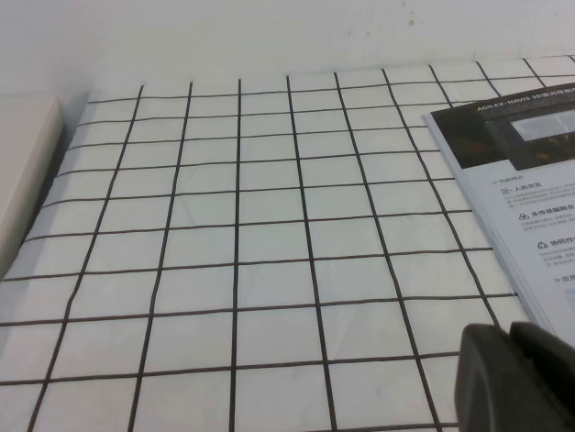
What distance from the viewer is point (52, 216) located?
415 millimetres

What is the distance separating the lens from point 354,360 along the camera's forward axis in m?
0.304

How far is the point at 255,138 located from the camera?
1.614ft

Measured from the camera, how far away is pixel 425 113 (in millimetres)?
512

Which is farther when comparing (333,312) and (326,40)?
(326,40)

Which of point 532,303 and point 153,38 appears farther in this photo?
point 153,38

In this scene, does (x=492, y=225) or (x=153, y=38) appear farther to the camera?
(x=153, y=38)

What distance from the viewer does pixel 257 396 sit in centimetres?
28.9

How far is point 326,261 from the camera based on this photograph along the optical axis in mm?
365

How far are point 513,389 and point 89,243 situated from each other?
0.352m

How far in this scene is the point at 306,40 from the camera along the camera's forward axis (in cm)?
56.8

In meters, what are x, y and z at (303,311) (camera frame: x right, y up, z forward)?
(0.009, -0.058, 0.333)

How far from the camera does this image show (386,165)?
45.0cm

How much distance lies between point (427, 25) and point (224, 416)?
0.448 m

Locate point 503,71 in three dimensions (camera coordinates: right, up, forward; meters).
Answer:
(0.220, 0.148, 0.573)

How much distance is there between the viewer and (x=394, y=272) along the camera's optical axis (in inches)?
13.94

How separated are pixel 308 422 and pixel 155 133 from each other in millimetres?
318

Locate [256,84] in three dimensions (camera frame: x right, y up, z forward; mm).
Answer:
(-32, 135, 574)

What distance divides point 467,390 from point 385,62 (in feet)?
1.734

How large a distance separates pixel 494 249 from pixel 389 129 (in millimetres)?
167

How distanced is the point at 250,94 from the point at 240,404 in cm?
34.8
